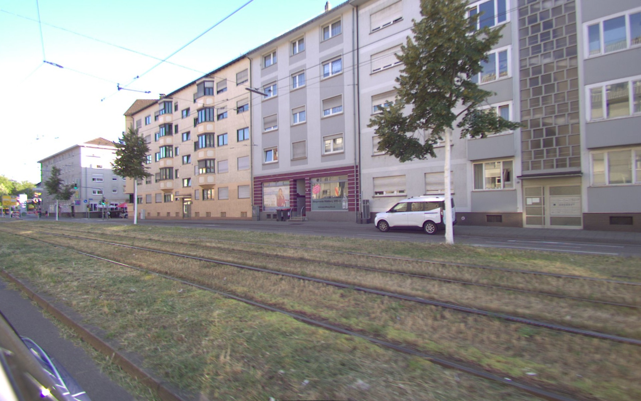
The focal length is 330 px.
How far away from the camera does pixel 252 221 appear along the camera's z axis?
1220 inches

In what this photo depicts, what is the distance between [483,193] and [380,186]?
659cm

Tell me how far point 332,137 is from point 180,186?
79.3 feet

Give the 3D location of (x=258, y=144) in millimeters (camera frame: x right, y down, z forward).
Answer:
(-5307, -4960, 31157)

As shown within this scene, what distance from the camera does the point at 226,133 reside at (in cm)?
3463

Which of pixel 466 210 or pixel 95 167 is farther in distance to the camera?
pixel 95 167

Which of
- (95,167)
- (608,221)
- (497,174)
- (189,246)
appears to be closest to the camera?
(189,246)

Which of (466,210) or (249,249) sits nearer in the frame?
(249,249)

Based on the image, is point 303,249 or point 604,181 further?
point 604,181

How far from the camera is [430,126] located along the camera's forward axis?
10245 millimetres

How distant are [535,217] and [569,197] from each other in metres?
1.65

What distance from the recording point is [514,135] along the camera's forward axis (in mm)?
16841

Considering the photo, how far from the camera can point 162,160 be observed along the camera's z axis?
4289 centimetres

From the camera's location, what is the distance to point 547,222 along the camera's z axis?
52.8ft

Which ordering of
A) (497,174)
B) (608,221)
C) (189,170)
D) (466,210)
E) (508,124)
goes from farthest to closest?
(189,170) > (497,174) > (466,210) > (608,221) > (508,124)

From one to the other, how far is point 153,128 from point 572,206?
47.8m

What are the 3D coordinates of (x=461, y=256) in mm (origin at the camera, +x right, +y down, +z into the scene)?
(3618, 1369, 8230)

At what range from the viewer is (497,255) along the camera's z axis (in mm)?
8629

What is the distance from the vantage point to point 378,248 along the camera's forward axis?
10139mm

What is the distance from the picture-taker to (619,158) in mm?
14537

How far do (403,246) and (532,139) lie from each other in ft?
36.2

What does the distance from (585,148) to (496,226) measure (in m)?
5.11

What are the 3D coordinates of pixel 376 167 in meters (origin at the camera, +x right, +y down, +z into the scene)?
(4.11, -2.12, 22.68)
